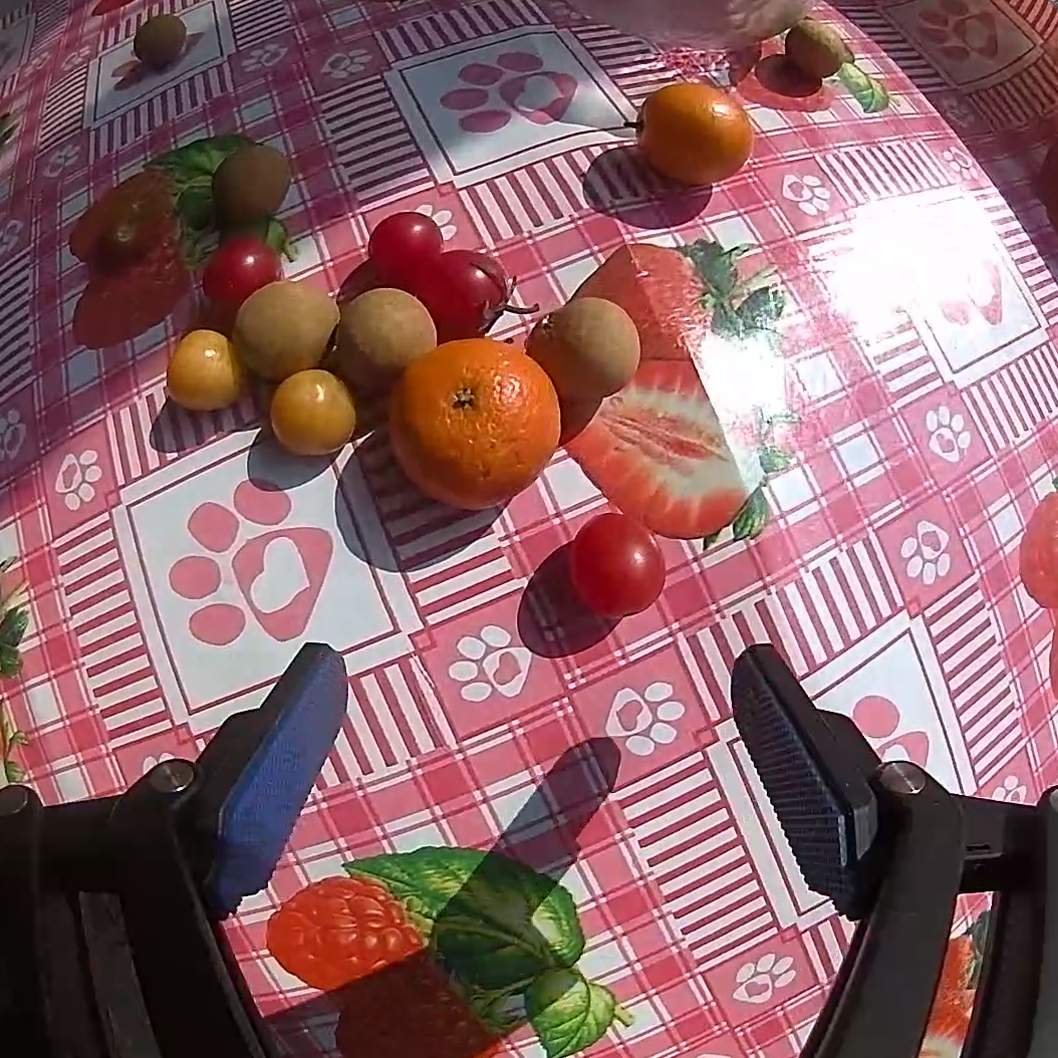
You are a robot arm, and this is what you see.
Looking from the camera, where would a wedge on the mandarin at (474, 415) stop it from drifting sideways into the kiwi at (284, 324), left or right?
[A] right
[B] left
[B] left
Imagine looking back at the camera from the far side of the scene. Would the kiwi be on your left or right compared to the red cherry tomato at (619, 569)?
[A] right
[B] left
[A] right
